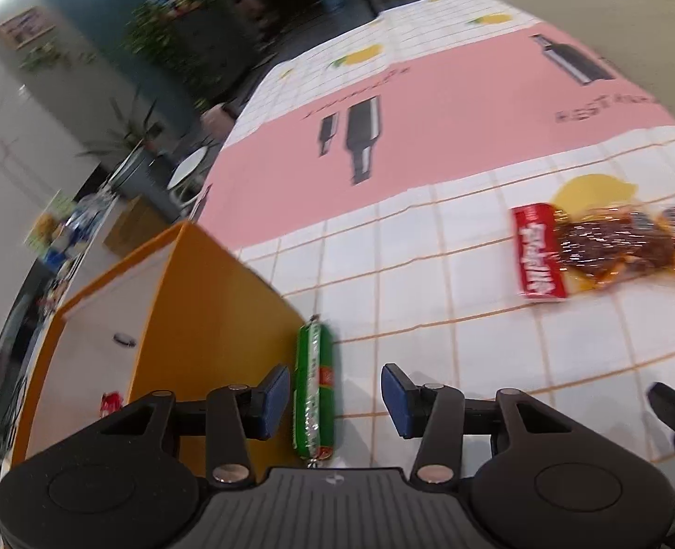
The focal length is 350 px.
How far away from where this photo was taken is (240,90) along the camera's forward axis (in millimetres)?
2755

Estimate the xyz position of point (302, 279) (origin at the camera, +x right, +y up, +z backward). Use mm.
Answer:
(-27, -4, -276)

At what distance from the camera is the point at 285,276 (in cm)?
28.9

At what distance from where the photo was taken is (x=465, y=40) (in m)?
0.400

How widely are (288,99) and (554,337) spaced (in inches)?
22.84

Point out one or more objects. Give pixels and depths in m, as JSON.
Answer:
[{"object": "green sausage stick", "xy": [313, 390], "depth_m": 0.186}, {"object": "orange box", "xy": [211, 314], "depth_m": 0.158}]

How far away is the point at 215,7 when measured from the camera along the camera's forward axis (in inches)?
106.38

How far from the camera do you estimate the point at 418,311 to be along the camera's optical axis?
20.8 centimetres

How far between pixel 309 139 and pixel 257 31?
4654 millimetres

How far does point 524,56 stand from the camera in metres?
0.310

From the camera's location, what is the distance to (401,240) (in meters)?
0.247

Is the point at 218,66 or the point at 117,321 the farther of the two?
the point at 218,66

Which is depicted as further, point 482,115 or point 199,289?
point 482,115

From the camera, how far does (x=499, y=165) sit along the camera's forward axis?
240mm

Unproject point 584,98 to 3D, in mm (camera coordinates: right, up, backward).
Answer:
(225, 164, -229)

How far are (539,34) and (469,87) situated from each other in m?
0.178

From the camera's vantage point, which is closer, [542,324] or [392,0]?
[542,324]

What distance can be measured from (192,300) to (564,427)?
0.151 m
